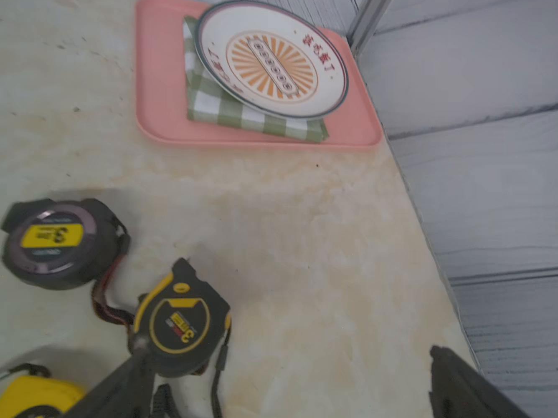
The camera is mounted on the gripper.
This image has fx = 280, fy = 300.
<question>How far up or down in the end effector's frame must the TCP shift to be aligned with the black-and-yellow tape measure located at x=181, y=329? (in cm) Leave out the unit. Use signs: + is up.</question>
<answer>-7.5</answer>
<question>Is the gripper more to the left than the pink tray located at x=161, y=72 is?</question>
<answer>no</answer>
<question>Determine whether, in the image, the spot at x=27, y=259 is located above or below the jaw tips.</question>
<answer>above</answer>
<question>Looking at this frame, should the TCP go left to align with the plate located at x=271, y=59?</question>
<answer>yes</answer>
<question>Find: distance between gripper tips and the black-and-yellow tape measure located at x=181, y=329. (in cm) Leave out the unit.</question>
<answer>13.0</answer>
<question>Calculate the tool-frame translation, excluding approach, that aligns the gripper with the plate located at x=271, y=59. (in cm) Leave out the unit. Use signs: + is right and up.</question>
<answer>(-3.5, 7.0)</answer>
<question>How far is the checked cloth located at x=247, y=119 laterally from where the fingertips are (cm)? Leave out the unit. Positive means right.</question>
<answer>-5.5</answer>
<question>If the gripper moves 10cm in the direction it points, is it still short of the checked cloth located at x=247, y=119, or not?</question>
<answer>yes</answer>
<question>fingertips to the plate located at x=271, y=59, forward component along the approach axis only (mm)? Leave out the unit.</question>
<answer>333</answer>
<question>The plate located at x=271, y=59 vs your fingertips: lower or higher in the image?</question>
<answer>higher</answer>
